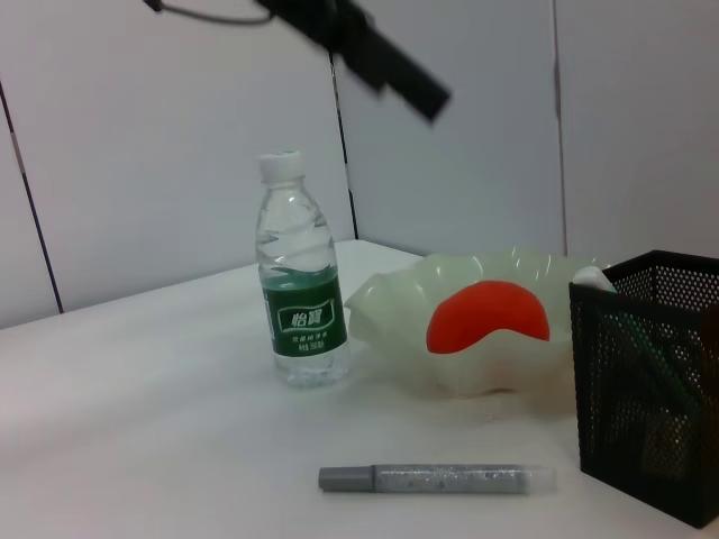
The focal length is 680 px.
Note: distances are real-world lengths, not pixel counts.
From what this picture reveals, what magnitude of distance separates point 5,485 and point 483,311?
33.5cm

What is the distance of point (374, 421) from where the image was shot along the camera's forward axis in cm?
46.2

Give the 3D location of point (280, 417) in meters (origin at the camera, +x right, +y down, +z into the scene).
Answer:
(-0.062, 0.104, 0.487)

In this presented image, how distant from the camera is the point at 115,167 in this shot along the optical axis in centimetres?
81.5

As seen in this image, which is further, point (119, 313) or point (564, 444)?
point (119, 313)

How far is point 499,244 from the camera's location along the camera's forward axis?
0.72 meters

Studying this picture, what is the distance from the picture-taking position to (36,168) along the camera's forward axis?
77.6 cm

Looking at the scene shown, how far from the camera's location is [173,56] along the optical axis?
816 mm

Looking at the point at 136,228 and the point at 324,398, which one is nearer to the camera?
the point at 324,398

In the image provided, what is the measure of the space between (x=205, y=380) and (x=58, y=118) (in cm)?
39.6

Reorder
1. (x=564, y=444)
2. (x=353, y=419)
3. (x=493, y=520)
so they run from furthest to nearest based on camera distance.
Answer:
(x=353, y=419) → (x=564, y=444) → (x=493, y=520)

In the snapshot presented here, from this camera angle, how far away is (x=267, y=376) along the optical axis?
558 millimetres

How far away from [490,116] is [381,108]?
19.9cm

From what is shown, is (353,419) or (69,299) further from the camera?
(69,299)

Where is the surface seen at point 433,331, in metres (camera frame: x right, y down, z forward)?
(0.048, 0.044, 0.491)

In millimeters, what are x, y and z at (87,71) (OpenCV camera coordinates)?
(-316, -226, 776)

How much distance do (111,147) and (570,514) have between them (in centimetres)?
66.9

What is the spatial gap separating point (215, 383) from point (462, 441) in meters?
0.23

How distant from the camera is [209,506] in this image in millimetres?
392

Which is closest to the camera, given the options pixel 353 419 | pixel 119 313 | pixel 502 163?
pixel 353 419

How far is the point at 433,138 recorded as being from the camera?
774 mm

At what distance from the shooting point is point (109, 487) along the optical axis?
42.6 centimetres

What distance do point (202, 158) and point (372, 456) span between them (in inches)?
21.67
